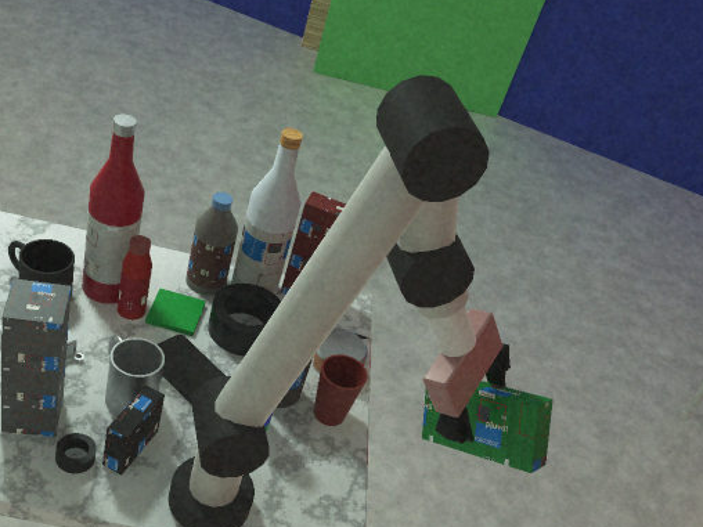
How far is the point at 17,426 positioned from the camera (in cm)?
111.1

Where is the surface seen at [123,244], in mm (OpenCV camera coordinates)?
(-328, -28, 1276)

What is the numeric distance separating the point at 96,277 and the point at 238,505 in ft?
1.413

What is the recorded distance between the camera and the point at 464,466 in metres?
2.453

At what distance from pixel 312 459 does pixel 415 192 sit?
0.540 metres

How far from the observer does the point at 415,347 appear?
109.37 inches

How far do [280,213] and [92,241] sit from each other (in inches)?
10.83

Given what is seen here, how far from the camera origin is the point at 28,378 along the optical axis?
1057 millimetres

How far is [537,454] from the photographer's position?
3.561ft

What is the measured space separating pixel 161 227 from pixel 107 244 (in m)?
1.664

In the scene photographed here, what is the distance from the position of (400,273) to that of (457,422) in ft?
0.760

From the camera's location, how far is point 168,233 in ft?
9.496

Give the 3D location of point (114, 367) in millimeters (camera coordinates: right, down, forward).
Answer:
(-306, 134, 1136)

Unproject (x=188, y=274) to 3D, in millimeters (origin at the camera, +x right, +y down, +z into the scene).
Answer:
(-258, 17, 1406)

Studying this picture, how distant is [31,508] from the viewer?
1.046 metres

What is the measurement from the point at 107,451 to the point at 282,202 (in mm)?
437

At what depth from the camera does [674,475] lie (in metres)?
2.644

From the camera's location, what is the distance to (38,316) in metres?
1.007
